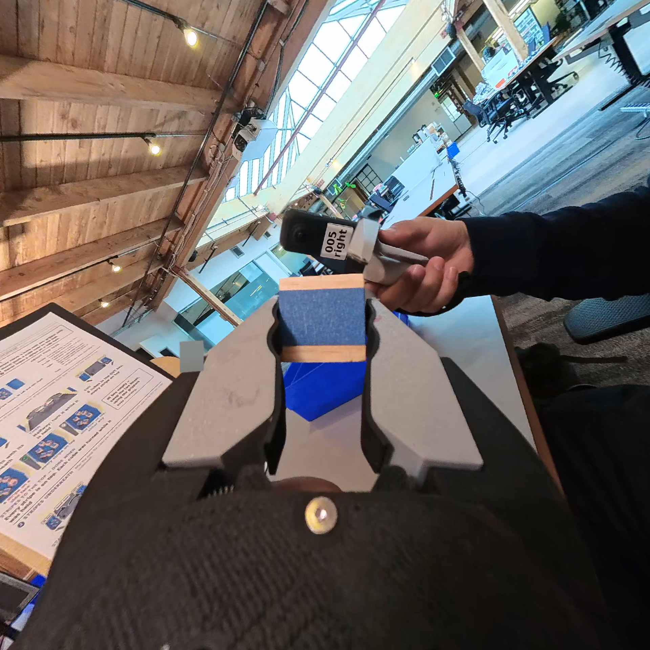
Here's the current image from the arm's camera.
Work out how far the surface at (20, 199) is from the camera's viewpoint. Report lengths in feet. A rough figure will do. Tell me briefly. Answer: Estimated at 9 ft.
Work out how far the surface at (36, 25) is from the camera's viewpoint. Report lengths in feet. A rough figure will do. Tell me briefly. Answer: Estimated at 6 ft.
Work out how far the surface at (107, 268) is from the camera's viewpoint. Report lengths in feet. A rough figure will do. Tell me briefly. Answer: Estimated at 16 ft.
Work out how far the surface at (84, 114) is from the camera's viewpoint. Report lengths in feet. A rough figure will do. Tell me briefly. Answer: Estimated at 9 ft.
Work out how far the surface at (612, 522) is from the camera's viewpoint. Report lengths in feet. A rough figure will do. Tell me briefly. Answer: Estimated at 1 ft.
